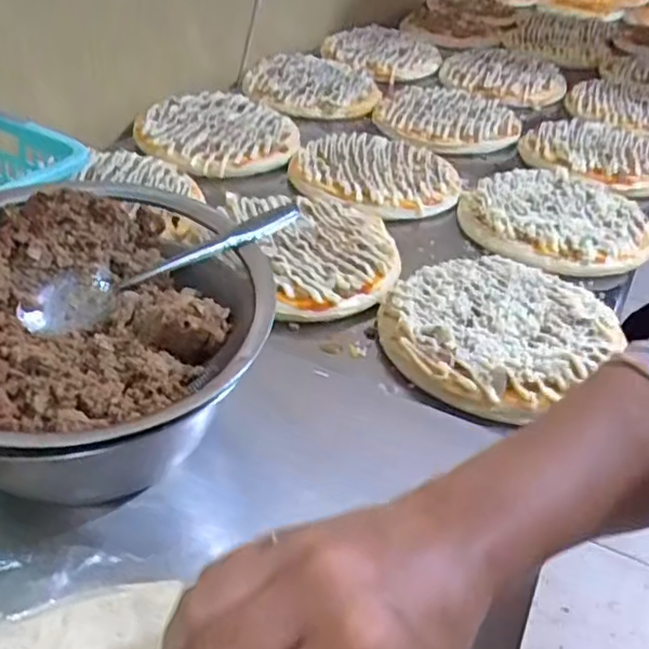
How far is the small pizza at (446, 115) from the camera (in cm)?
93.3
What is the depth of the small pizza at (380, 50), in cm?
111.6
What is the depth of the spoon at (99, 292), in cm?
40.6
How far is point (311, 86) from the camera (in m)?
0.972
